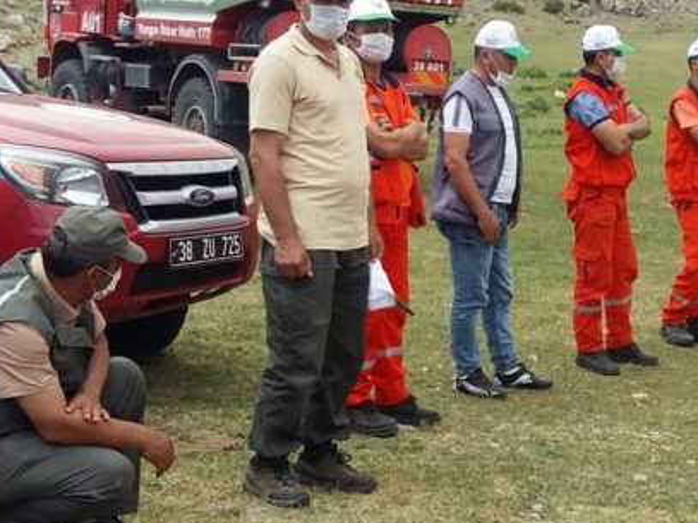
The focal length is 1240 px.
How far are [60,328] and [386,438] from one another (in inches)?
76.0

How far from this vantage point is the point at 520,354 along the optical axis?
695 centimetres

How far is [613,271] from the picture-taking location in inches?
257

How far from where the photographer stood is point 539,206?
12.4 meters

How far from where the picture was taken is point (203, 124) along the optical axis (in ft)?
42.7

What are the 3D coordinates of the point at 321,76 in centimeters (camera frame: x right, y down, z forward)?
(-9, -65, 435)

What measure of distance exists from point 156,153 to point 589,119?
2259 millimetres

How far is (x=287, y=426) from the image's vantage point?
4.38m

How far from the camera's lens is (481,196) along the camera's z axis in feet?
18.9

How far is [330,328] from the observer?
454 cm

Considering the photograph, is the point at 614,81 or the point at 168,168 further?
the point at 614,81

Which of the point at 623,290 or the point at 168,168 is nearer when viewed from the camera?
the point at 168,168

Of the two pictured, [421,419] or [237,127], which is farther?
[237,127]

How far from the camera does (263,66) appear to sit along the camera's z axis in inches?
168

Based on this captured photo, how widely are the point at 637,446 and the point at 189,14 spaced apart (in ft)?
29.1

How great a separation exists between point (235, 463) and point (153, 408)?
90 centimetres

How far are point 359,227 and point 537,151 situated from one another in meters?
12.2

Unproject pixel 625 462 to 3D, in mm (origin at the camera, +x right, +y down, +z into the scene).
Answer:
(1148, 837, 5081)

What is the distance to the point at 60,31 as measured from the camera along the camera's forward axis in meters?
15.1

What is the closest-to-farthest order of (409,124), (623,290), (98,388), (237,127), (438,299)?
1. (98,388)
2. (409,124)
3. (623,290)
4. (438,299)
5. (237,127)

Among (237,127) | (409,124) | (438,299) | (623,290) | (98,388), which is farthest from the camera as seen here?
(237,127)

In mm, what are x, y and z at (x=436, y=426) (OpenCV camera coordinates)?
(391, 735, 5510)

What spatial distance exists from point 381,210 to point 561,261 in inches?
182
